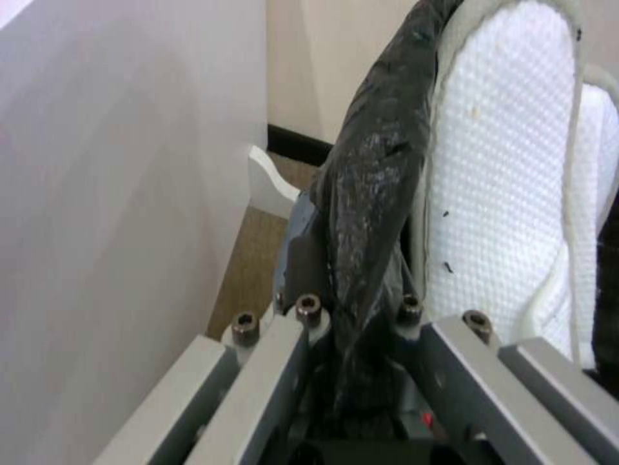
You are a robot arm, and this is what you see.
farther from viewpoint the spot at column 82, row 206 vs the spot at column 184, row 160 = the spot at column 184, row 160
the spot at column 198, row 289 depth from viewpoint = 408 mm
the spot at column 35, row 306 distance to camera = 168 mm
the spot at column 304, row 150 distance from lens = 641 mm
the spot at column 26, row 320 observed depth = 165 mm
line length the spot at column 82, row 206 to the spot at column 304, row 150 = 484 mm
